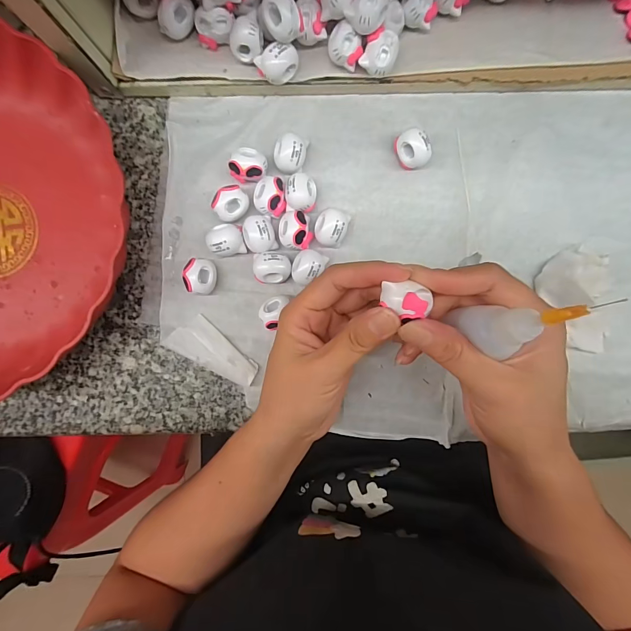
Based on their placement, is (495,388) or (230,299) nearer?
(495,388)

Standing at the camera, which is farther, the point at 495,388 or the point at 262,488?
the point at 262,488

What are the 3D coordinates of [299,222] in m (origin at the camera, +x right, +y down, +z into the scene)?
(-0.011, -0.061, 0.236)

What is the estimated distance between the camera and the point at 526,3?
0.781ft

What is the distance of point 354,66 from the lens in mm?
234

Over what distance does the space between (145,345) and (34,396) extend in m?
0.09

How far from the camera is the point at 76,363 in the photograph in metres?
0.27

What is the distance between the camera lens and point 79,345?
0.866ft

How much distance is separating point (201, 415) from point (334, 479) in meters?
0.12

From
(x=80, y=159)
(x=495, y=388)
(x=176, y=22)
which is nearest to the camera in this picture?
(x=495, y=388)

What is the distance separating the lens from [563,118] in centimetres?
24.9

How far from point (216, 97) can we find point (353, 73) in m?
0.10

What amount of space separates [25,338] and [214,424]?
0.503 ft

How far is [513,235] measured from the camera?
25.1 centimetres

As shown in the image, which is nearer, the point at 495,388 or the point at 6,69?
the point at 495,388

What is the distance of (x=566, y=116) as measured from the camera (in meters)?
0.25

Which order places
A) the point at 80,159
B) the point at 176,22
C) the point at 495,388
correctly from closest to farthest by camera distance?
the point at 495,388, the point at 176,22, the point at 80,159

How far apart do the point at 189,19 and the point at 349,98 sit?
0.12 m

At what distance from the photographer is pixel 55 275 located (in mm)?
262

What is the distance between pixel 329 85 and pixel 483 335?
0.20 meters

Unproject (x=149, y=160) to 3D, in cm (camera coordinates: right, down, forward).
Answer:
(-12.2, -11.3, 26.2)

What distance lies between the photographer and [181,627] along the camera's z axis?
20.3 cm

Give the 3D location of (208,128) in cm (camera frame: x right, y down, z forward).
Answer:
(-7.6, -13.3, 25.4)
